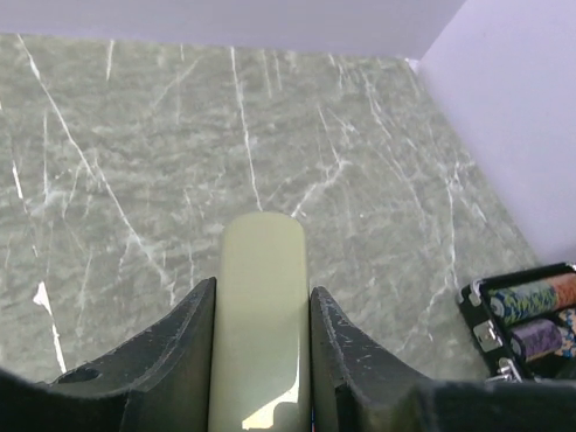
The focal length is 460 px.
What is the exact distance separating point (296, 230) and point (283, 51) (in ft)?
1.805

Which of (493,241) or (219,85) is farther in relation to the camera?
(493,241)

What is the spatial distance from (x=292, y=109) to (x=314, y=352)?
1.617 feet

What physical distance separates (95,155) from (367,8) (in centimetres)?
43.4

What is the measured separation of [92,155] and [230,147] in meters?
0.143

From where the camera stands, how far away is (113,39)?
51.8 cm

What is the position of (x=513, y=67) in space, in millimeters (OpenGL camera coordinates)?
(327, 215, -672)

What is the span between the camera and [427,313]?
49.0cm

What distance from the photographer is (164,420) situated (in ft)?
0.252

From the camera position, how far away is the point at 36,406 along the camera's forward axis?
0.132 ft

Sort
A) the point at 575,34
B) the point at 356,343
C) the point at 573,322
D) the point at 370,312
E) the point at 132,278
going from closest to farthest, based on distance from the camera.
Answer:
the point at 356,343 → the point at 132,278 → the point at 370,312 → the point at 573,322 → the point at 575,34

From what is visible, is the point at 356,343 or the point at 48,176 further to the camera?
the point at 48,176

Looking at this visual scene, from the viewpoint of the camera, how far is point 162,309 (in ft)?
1.221

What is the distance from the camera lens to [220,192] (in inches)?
18.24

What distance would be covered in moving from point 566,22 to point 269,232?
0.650 metres

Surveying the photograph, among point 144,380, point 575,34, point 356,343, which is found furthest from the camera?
point 575,34

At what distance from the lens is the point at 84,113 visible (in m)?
0.446

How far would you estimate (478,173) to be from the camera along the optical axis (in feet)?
2.248

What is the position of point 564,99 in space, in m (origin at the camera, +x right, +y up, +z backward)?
(0.372, 0.156, -0.620)

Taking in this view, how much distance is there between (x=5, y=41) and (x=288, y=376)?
48.6 cm

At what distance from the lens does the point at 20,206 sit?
0.370 meters

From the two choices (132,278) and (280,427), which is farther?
(132,278)

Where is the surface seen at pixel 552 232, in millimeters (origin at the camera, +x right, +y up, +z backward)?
(377, -24, -649)
